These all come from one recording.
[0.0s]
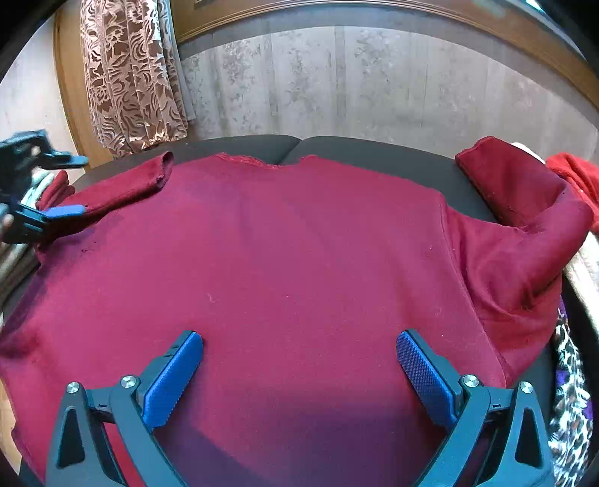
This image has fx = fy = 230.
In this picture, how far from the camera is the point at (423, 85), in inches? About 14.2 in from the camera.
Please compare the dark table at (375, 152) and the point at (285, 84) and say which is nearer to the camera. The dark table at (375, 152) is nearer the lens.
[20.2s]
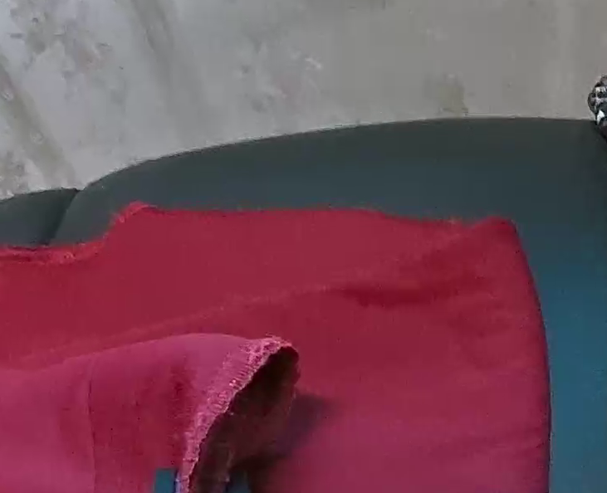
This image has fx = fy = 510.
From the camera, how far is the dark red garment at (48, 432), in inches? Looks like 5.6 in.
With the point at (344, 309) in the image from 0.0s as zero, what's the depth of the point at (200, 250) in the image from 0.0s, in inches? Close to 1.2 in.
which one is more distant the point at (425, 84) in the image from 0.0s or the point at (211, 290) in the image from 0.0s The point at (425, 84) in the image from 0.0s is more distant.
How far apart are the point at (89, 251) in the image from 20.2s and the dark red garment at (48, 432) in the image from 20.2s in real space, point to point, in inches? That's roughly 3.9 in.
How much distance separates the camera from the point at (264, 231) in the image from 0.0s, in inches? I'd say 6.3 in.
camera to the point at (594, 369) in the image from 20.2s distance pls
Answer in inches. That's 6.6 in.
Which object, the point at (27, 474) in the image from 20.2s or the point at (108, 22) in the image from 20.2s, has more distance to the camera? The point at (108, 22) in the image from 20.2s.
